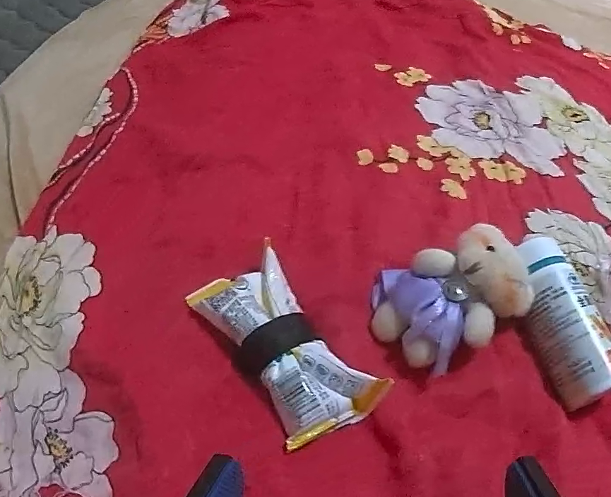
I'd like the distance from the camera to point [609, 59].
Depth: 61.4 cm.
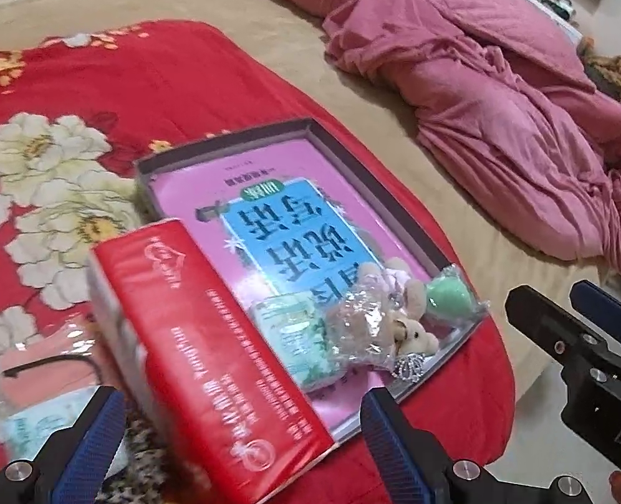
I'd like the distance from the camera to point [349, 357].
Depth: 26.3 cm.
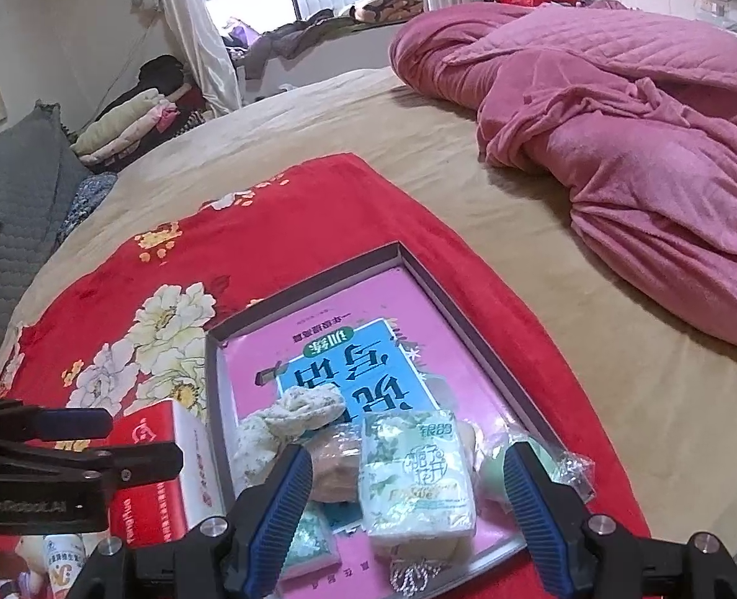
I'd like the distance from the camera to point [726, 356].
Depth: 23.5 cm.
